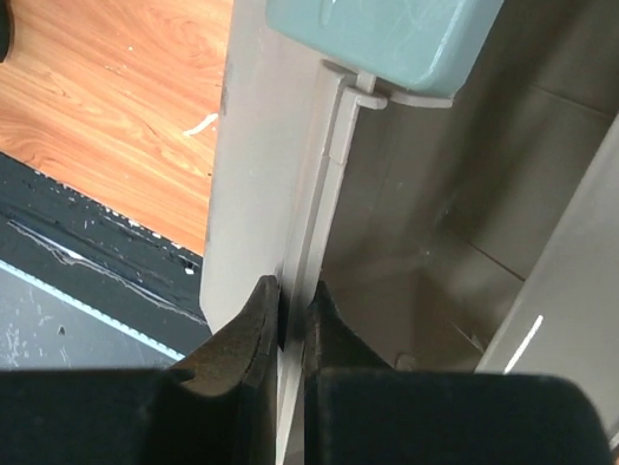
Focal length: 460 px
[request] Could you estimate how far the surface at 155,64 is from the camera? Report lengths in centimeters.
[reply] About 33.8 cm
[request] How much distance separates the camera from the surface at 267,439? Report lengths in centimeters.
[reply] About 8.1 cm
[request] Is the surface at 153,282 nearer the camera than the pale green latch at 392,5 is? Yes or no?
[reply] No
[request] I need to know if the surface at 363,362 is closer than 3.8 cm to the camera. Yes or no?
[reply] No
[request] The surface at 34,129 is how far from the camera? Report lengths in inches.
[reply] About 15.3 in
